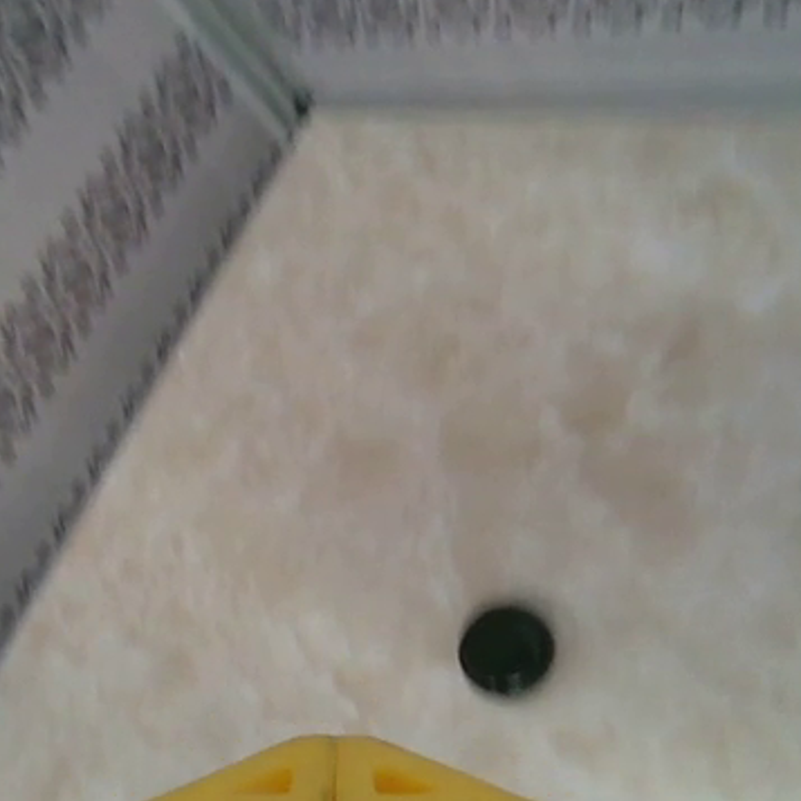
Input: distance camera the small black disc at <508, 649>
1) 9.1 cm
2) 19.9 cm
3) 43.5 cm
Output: 3
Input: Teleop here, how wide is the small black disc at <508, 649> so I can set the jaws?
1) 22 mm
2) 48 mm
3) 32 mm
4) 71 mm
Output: 2
